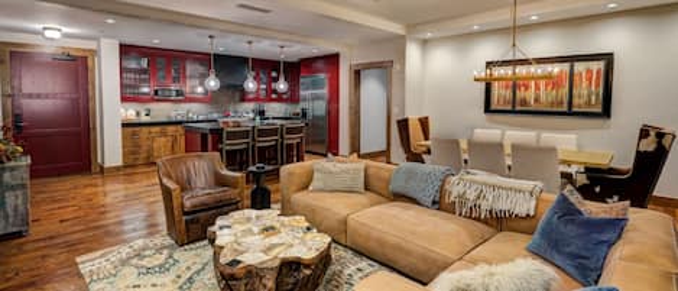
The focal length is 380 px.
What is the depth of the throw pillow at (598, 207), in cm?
212.4
